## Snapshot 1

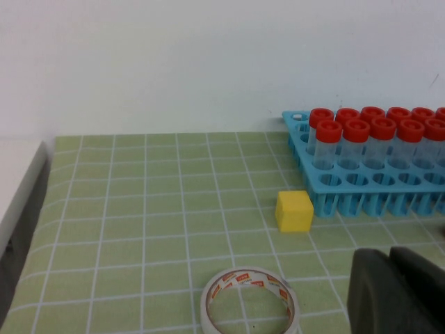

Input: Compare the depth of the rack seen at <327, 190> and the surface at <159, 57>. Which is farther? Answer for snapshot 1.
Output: The surface at <159, 57>, I'd say.
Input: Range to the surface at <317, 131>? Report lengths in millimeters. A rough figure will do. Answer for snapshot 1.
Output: It's about 497 mm away.
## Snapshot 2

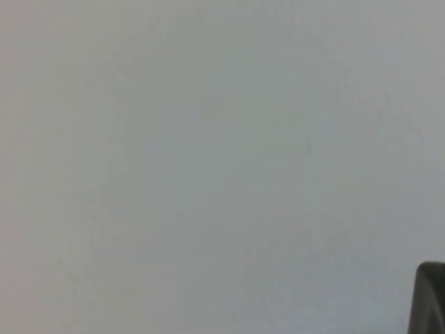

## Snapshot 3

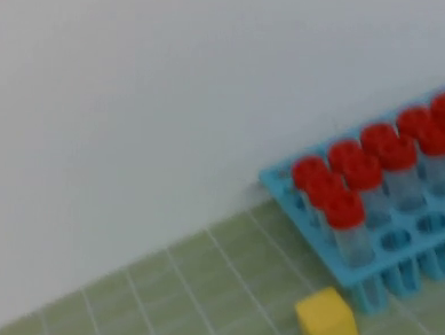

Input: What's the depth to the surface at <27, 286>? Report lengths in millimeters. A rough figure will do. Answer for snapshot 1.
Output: 418 mm, roughly.
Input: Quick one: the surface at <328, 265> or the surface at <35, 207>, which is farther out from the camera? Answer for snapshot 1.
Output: I'd go with the surface at <35, 207>.
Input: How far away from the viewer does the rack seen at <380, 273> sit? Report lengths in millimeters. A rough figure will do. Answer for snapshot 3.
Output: 559 mm, roughly.
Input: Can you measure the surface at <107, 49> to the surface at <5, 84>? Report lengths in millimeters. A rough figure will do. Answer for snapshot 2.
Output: Best guess: 86 mm.
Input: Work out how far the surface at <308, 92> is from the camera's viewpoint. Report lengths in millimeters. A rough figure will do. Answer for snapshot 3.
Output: That's 710 mm.
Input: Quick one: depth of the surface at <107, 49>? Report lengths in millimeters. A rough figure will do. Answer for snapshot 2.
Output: Estimated at 477 mm.
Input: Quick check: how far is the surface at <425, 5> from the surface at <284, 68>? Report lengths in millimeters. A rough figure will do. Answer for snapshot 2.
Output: 146 mm
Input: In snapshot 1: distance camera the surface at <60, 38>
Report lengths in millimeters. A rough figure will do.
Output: Roughly 573 mm from the viewpoint.
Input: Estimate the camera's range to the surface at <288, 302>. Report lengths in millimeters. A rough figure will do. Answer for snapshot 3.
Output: 605 mm from the camera.
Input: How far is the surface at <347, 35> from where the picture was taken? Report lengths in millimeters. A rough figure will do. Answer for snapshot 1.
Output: Around 614 mm.
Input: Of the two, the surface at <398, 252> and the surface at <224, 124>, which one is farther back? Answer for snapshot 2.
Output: The surface at <398, 252>.
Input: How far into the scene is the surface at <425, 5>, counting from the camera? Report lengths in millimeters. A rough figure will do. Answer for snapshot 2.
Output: I'd say 526 mm.
